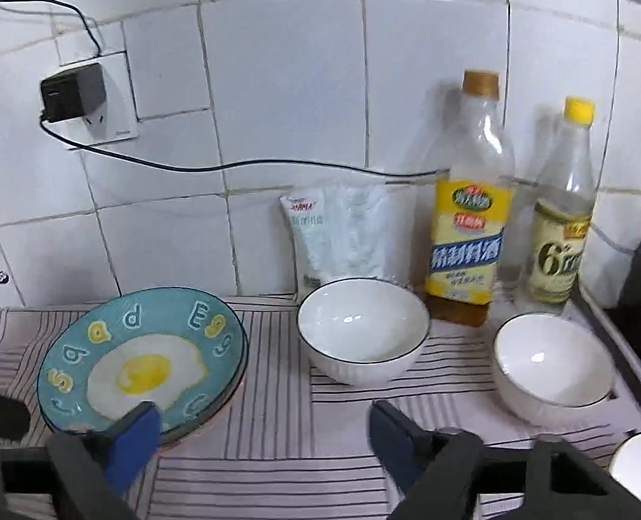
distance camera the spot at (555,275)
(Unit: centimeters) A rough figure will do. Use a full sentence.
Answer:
From the viewpoint of this photo, the spot at (555,275) is 44 cm away.
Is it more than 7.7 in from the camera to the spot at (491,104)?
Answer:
Yes.
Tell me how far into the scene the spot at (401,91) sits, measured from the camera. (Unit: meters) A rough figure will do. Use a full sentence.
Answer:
The distance from the camera to the spot at (401,91) is 0.42 m.
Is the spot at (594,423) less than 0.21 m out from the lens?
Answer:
No.
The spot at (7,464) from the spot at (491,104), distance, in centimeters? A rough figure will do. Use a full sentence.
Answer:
As the crow flies, the spot at (7,464) to the spot at (491,104) is 41 cm.
